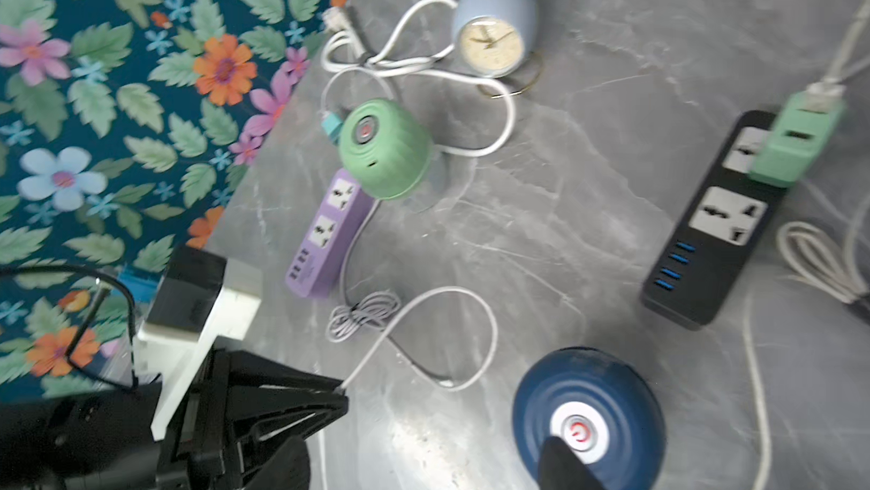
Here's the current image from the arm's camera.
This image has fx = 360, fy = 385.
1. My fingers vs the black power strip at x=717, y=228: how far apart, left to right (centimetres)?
22 centimetres right
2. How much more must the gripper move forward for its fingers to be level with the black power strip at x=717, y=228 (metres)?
0.18 metres
